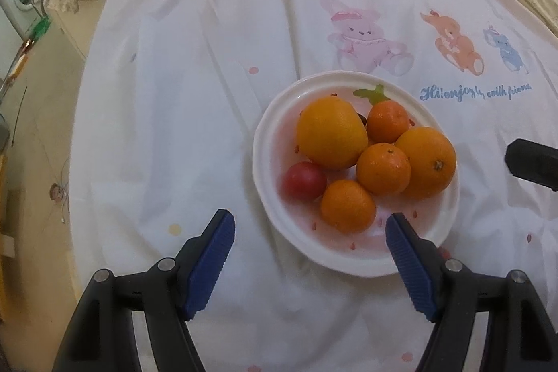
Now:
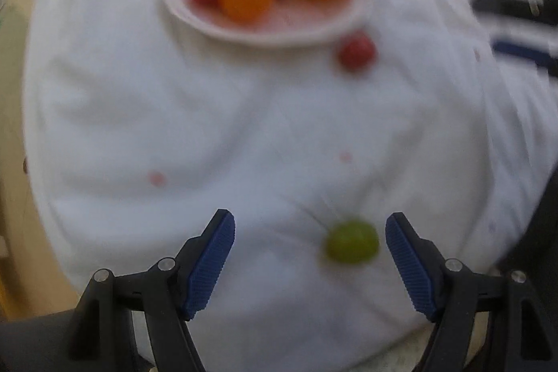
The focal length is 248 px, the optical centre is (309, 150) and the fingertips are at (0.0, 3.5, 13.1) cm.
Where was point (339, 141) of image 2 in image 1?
[405, 345]
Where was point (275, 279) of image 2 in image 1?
out of view
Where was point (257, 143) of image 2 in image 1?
[341, 349]
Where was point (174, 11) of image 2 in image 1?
[263, 200]
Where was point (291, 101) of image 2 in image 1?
[374, 314]
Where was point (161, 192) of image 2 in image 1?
out of view
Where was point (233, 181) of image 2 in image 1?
out of view
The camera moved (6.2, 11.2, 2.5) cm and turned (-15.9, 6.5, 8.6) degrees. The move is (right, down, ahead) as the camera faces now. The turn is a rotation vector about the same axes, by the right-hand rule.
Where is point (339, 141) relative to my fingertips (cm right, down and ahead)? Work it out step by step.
Same point in image 1: (405, 345)
Lens distortion: too large to triangulate
Depth ~ 17.6 cm
Right of the camera = (x - centre x) * depth / focal length = (339 - 309) * 17.6 / 248 = 2.1 cm
Down from the camera = (y - centre y) * depth / focal length = (141 - 150) * 17.6 / 248 = -0.6 cm
Offset = (right, down, depth) - fingertips = (2.1, -0.6, 17.6) - (0.0, 3.5, 13.1) = (2.1, -4.1, 4.5) cm
Between the fingers? no
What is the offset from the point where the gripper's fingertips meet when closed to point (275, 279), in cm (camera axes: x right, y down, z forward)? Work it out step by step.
Same point in image 1: out of view, so can't triangulate
Depth ~ 13.9 cm
Right of the camera ~ -2.1 cm
Down from the camera ~ 8.1 cm
Offset = (right, down, depth) - fingertips = (-2.1, 8.1, 13.9) - (0.0, 3.5, 13.1) = (-2.1, 4.6, 0.8) cm
Between the fingers? no
